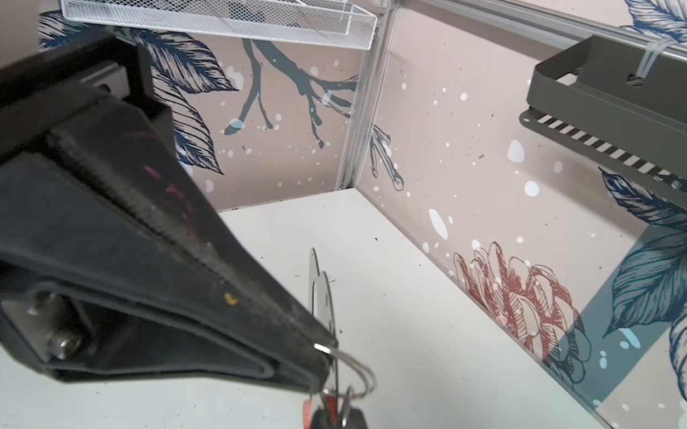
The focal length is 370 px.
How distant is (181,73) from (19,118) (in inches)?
24.12

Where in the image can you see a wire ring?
(357, 368)

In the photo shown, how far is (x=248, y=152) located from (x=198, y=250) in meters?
0.713

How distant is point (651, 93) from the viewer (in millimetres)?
420

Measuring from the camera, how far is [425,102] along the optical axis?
2.422 ft

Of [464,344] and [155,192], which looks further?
[464,344]

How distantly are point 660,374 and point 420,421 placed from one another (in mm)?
327

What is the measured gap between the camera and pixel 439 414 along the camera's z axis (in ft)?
1.577

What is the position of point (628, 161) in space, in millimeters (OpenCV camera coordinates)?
(288, -50, 378)

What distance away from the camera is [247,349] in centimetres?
8.7

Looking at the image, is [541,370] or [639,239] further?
[541,370]

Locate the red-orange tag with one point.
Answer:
(306, 417)

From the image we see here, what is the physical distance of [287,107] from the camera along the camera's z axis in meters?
0.763

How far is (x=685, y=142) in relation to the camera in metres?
0.312

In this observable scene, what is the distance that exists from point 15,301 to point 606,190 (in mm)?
620

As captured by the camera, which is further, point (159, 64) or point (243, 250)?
point (159, 64)

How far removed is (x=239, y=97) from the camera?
27.37 inches

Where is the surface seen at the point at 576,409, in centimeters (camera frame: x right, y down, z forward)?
(33.2, 26.1, 53.0)

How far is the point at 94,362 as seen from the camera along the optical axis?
10.0 cm
